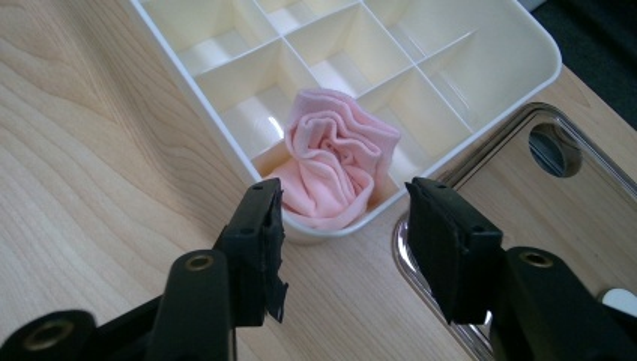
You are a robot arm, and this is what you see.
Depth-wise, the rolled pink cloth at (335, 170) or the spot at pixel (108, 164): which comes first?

The rolled pink cloth at (335, 170)

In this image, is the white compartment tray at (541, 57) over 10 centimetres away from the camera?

Yep

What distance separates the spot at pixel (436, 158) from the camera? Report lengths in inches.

Roughly 9.4 inches

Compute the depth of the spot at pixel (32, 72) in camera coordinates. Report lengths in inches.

Roughly 8.4 inches

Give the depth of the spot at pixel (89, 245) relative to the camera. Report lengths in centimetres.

Roughly 18.8 centimetres

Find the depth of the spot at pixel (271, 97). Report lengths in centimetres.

Roughly 23.6 centimetres

